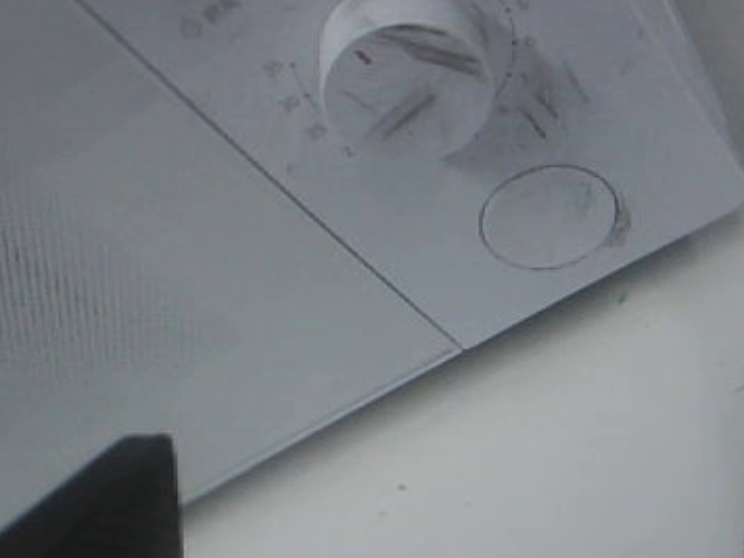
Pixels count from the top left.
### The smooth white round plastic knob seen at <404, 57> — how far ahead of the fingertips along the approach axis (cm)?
10.9

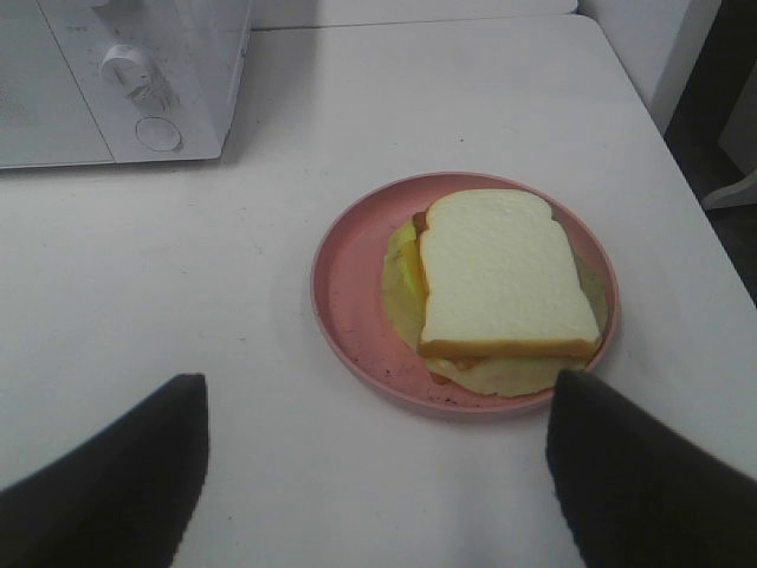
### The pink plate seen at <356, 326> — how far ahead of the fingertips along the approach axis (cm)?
26.6

